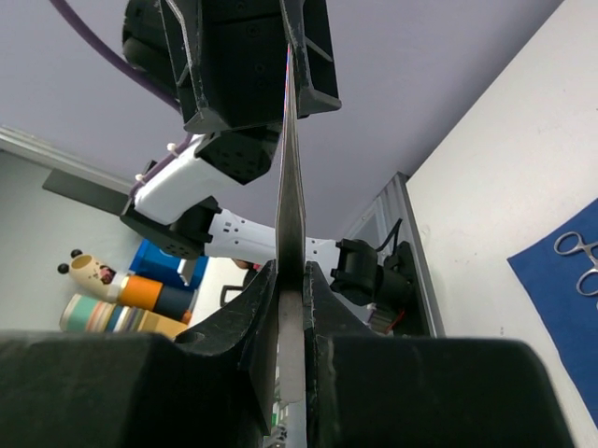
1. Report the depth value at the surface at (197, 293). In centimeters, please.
272.2 cm.
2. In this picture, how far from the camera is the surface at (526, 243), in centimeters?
44.0 cm.
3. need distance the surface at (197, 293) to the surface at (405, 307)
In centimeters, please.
237.2 cm.
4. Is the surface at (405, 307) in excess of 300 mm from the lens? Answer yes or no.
Yes.
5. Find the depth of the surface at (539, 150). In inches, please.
18.6 in.
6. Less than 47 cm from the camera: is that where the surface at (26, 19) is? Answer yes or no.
No.
